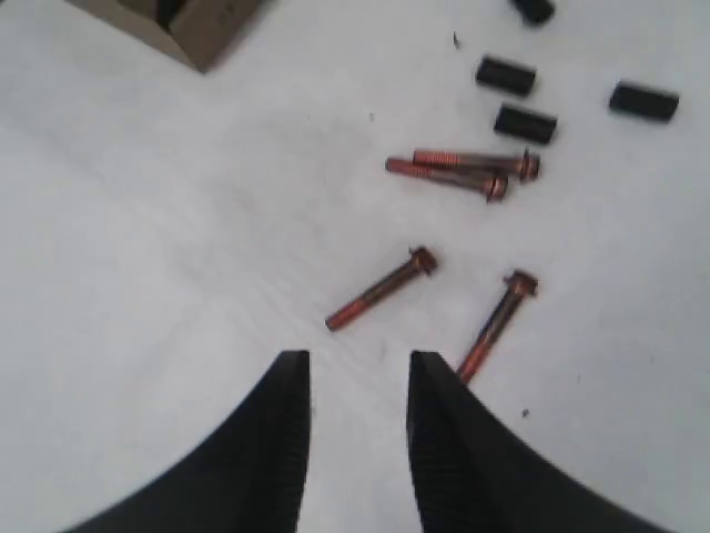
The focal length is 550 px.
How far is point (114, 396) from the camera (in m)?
0.335
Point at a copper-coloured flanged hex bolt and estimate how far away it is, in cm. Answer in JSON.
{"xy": [423, 263], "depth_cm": 32.2}
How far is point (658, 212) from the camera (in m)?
0.335
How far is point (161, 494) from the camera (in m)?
0.066
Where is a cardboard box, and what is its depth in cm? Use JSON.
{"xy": [191, 30], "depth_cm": 36.7}
